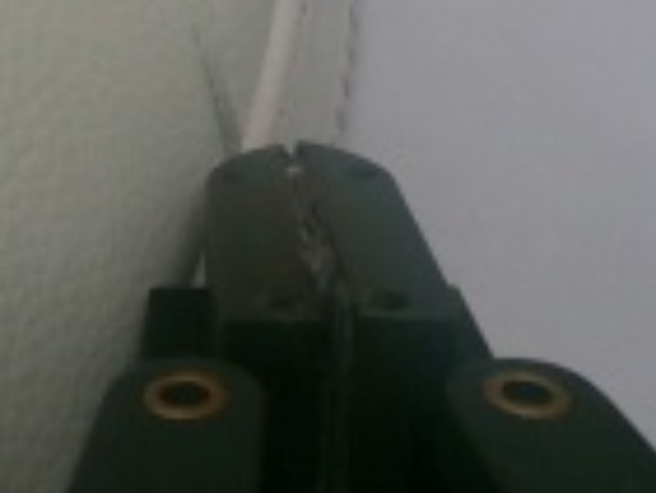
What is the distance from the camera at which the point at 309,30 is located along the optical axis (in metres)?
0.132

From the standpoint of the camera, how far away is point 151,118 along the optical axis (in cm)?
10.6

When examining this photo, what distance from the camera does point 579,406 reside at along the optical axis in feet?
0.236

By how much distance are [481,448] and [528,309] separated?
68mm

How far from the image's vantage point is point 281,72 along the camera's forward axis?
12.4 cm

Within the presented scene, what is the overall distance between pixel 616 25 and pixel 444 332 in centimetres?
8.6

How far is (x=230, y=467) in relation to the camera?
0.210 feet

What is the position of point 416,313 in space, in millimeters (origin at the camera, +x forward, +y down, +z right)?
(77, 5, 6)

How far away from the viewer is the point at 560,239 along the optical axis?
0.449ft

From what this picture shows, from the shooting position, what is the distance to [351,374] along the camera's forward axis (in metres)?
0.077

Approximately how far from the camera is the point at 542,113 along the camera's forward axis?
0.473ft

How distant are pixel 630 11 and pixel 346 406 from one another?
0.310 feet

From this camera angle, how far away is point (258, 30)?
12.4 centimetres

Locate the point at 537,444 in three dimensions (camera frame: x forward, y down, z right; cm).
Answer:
(6.8, 1.2, 1.3)

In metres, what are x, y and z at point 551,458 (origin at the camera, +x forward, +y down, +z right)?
(0.067, 0.013, 0.014)
